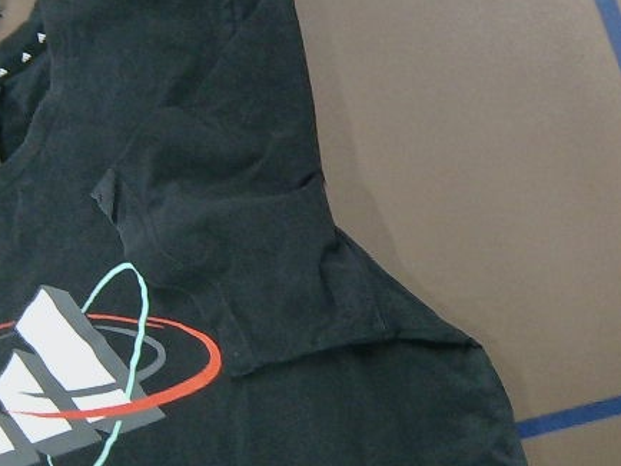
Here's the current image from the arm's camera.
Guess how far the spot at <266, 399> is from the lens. 15.9 in
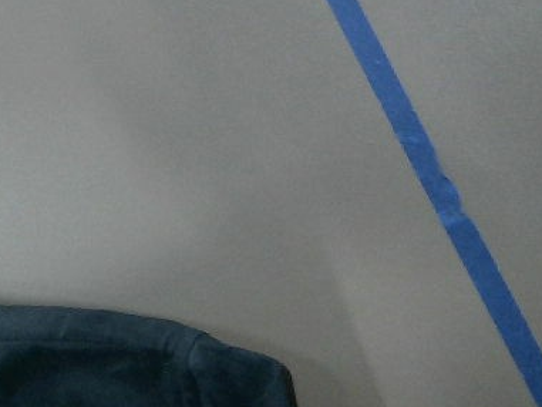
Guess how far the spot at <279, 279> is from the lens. 10.3 in
